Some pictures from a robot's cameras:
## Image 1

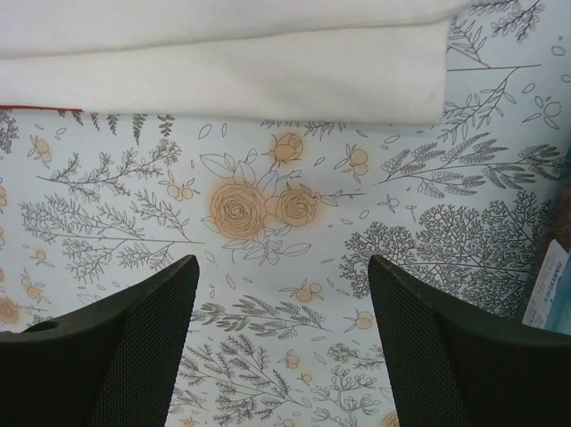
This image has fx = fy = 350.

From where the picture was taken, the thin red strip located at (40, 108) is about 23.6 cm away.
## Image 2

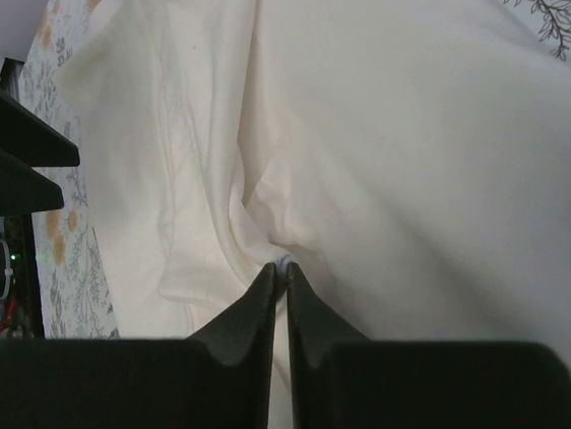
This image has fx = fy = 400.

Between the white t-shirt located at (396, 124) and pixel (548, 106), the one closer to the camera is pixel (548, 106).
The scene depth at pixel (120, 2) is 29.3 cm.
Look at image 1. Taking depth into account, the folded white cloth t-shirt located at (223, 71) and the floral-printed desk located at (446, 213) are 16.3 cm apart.
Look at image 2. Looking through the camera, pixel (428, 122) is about 13.5 cm away.
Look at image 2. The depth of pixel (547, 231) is 10.9 cm.
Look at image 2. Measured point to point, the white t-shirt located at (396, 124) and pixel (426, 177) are 2.3 cm apart.
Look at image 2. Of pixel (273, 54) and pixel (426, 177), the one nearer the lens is pixel (426, 177).
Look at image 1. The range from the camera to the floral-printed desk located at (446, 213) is 21.7 cm.
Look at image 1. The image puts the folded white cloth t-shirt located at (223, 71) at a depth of 21.2 cm.
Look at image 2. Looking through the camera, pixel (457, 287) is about 12.1 cm away.
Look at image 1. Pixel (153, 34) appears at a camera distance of 21.3 cm.
